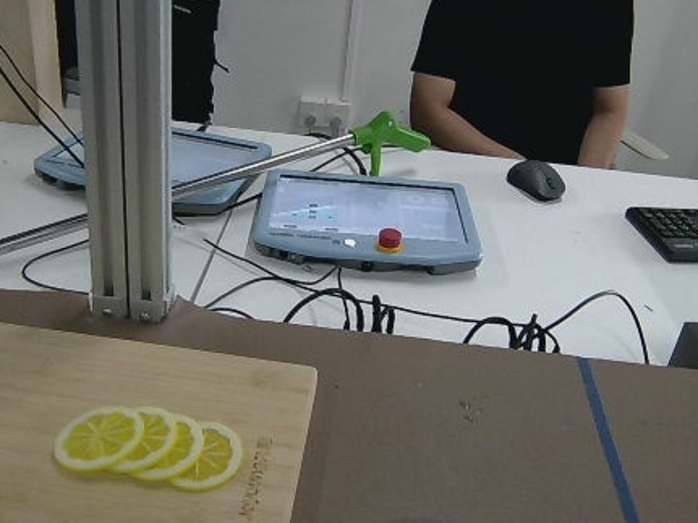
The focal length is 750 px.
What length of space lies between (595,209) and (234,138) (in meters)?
0.58

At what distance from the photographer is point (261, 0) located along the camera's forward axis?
7.839ft

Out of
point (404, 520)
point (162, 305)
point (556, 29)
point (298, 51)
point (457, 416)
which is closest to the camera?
point (404, 520)

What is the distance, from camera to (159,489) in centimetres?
48.8

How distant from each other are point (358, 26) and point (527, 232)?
1.53 meters

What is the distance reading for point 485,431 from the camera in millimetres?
589

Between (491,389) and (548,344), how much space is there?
7.68 inches

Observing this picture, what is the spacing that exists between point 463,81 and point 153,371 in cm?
123.3

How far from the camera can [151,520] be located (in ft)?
1.53

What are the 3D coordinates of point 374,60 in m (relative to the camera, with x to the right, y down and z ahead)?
(0.087, -0.676, 2.488)

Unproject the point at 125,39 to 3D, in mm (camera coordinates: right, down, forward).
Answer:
(-159, -158, 524)

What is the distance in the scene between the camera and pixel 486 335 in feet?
2.72

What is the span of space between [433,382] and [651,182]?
33.00 inches

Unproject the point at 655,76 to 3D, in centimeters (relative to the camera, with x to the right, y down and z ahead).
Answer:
(102.8, -62.0, 249.3)

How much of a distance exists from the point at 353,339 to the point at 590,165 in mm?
1161

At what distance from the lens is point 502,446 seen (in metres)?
0.58

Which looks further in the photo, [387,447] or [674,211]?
[674,211]

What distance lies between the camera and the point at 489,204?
3.790 ft

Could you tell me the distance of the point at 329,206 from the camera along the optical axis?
1.04m

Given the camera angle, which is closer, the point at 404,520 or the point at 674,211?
the point at 404,520

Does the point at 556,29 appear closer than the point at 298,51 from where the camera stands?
Yes

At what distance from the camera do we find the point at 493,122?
166.8cm

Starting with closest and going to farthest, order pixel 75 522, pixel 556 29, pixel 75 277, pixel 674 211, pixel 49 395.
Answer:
pixel 75 522 → pixel 49 395 → pixel 75 277 → pixel 674 211 → pixel 556 29
